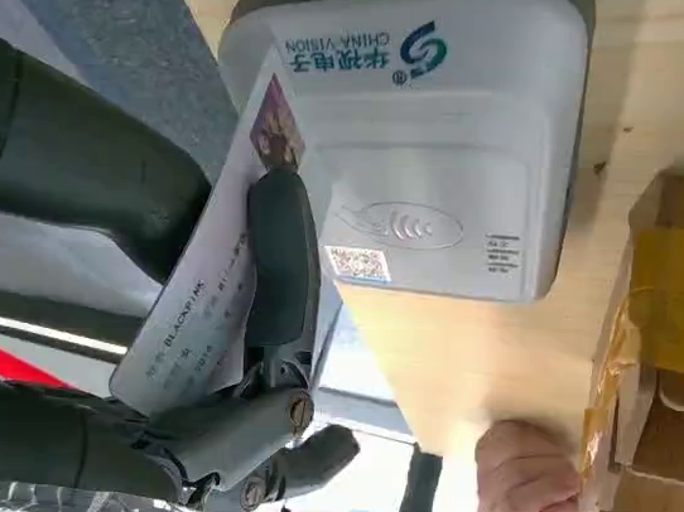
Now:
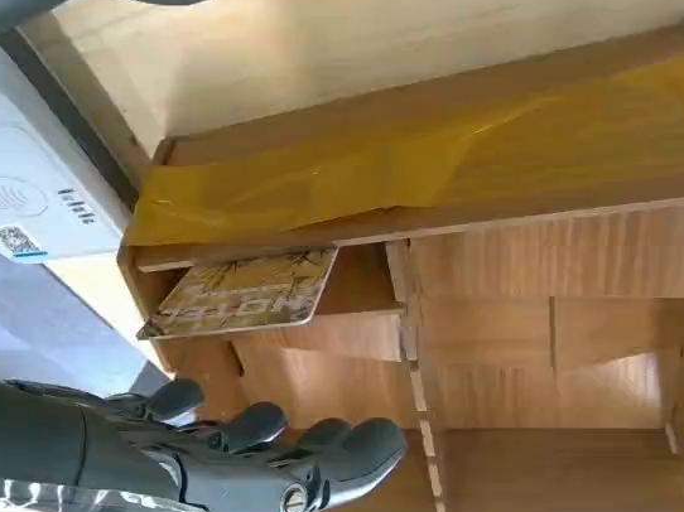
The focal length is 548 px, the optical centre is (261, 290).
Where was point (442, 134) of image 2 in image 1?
out of view
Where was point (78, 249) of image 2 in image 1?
[444, 289]
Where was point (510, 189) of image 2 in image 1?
out of view
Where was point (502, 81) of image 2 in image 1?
out of view
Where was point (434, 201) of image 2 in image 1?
out of view
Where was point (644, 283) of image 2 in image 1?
out of view
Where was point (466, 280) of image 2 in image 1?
out of view
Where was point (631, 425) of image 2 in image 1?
out of view
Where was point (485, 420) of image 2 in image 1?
out of view
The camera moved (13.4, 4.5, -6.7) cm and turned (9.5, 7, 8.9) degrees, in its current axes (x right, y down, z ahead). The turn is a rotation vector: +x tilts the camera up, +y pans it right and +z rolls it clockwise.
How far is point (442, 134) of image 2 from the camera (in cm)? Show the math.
Same point in image 1: out of view, so can't triangulate
Estimated depth ≈ 18.2 cm
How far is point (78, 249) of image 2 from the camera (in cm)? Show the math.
Same point in image 1: (444, 289)
Lens distortion: small
Without the rotation = (444, 289) rotated by (-9.5, -7, -8.9) degrees = (378, 356)
Parallax in x = 378 − 78 = 300 px
Pixels from centre = 378 − 261 = 117 px
Depth = (focal length × move right − pixels from centre × move ahead) ÷ parallax = (548 × 13.4 − 117 × (-6.7)) ÷ 300 = (7343.2 − (-783.9)) ÷ 300 = 8127.1 ÷ 300 = 27.1 cm
